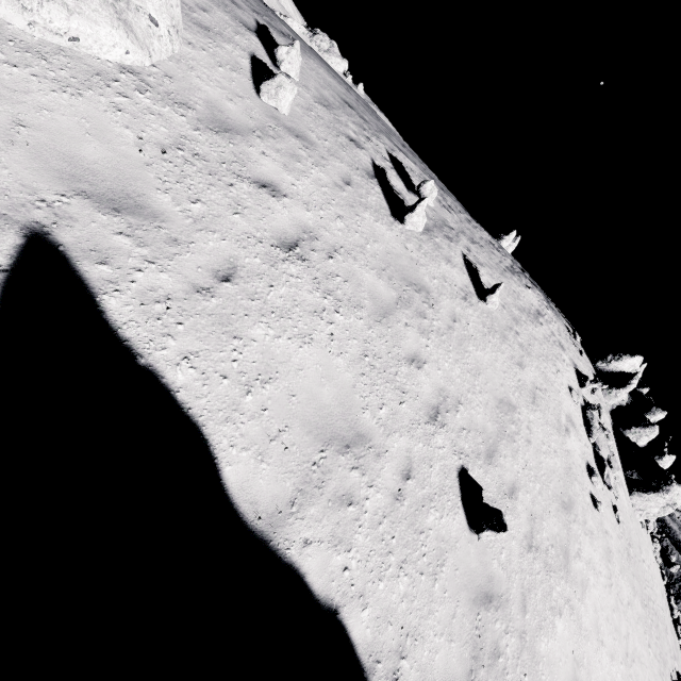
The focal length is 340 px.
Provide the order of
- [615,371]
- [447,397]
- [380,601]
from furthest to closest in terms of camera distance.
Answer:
[615,371] > [447,397] > [380,601]

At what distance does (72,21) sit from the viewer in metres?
4.04

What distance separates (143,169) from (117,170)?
314 millimetres

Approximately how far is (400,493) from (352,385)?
72.1 inches

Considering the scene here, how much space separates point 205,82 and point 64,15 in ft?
6.78

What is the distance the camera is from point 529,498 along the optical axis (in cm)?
832

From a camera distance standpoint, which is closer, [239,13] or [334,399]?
[334,399]

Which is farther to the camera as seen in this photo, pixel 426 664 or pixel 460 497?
pixel 460 497

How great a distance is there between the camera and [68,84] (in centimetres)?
405

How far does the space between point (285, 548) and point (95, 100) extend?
5836mm

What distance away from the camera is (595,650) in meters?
8.48

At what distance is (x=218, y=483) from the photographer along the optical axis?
358 cm

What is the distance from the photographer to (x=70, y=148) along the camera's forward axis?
3.78m

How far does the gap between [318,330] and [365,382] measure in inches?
46.1

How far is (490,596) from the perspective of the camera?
6.05m

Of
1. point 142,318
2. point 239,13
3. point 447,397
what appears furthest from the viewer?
point 239,13

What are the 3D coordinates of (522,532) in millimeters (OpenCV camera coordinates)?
(4063, 4277, 7582)

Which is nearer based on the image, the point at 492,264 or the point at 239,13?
the point at 239,13

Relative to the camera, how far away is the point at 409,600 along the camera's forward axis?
477cm

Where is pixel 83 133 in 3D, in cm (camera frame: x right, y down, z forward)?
(-298, -240, 394)

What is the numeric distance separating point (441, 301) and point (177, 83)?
21.7 ft

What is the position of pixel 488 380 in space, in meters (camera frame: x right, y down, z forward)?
(3.78, 1.02, 8.68)

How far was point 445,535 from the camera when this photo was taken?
5695 mm
